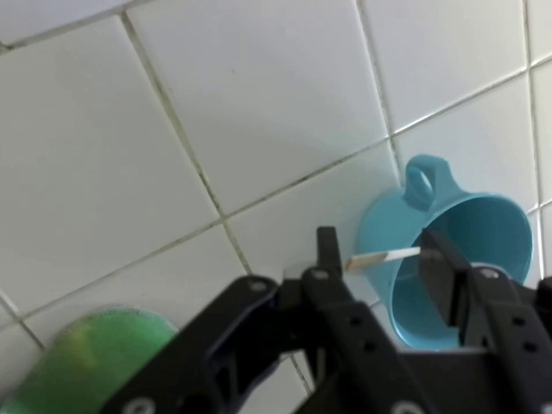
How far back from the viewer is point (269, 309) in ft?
0.374

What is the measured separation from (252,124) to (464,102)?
14.0cm

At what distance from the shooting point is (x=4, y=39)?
18.0cm

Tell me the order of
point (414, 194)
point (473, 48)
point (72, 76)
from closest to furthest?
point (72, 76) → point (414, 194) → point (473, 48)

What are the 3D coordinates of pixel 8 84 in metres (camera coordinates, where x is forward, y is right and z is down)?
(0.185, -0.111, -0.051)

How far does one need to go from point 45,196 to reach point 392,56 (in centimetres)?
19.3

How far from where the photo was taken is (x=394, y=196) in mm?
253

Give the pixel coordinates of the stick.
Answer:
[382,259]

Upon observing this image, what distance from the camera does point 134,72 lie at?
0.649 feet

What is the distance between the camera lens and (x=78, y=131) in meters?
0.199

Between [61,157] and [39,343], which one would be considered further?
[39,343]

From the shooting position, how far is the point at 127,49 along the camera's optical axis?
194 mm

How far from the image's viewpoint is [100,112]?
199 millimetres

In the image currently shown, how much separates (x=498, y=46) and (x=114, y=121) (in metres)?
0.228

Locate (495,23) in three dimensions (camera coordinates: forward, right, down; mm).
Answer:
(248, 134, -112)

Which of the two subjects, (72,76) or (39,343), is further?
(39,343)

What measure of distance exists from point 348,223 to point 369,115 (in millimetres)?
68

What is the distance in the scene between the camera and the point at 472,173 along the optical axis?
283mm
